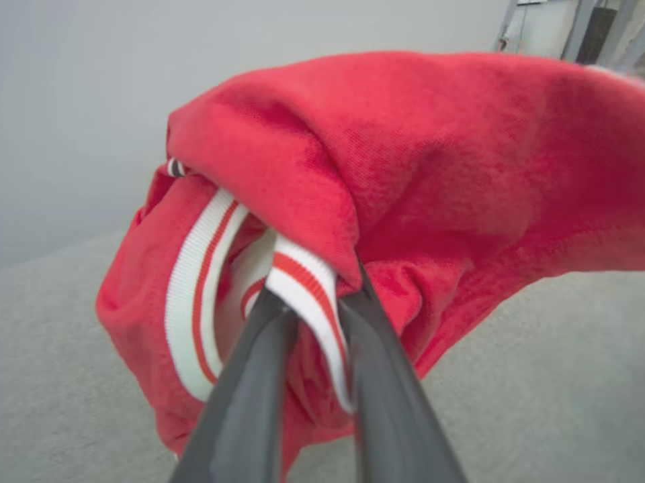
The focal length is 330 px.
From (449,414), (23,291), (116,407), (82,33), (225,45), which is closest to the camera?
(116,407)

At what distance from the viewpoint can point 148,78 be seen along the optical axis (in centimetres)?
45.0

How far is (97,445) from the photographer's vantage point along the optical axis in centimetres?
18.3

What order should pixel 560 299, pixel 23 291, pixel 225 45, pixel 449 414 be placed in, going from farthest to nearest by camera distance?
pixel 225 45 > pixel 560 299 > pixel 23 291 > pixel 449 414

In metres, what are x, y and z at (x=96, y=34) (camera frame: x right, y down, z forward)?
(-0.289, -0.266, 0.384)

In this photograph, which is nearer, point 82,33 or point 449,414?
point 449,414

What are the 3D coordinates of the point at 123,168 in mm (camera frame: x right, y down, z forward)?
(-332, -122, 520)

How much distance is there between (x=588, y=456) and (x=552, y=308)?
0.365 feet

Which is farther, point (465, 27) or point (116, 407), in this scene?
point (465, 27)

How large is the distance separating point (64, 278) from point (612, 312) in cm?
47.3

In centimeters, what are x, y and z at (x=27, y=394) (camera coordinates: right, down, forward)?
(-18.9, 9.9, 19.5)

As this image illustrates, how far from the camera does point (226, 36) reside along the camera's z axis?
46.4 cm

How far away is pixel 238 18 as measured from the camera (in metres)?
0.455

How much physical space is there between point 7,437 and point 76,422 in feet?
0.130

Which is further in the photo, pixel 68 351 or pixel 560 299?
pixel 560 299

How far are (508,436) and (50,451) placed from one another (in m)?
0.281

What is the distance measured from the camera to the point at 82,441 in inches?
7.20

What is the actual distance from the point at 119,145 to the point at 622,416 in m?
0.656

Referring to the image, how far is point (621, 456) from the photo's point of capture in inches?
8.79

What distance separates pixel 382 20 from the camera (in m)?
0.574

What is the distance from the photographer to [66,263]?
26.8 cm

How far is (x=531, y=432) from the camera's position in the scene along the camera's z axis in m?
0.223

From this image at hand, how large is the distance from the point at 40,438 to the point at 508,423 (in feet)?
0.961
